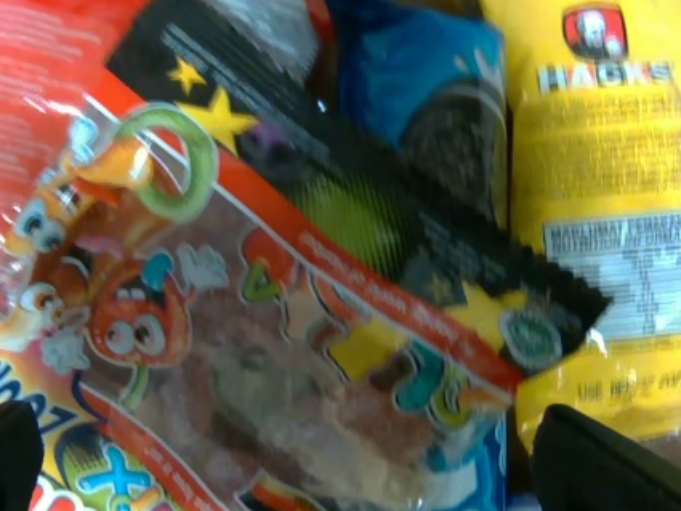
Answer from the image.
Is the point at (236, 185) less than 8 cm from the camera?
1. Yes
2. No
2. No
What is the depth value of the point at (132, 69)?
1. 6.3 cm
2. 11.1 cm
2. 11.1 cm
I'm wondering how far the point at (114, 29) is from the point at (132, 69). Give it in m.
0.012 m.
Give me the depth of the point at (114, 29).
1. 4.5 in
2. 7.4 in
1. 4.5 in
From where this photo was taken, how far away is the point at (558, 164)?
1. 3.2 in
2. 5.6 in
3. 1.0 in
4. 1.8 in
2. 5.6 in
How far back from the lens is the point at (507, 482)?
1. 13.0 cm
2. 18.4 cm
1. 13.0 cm
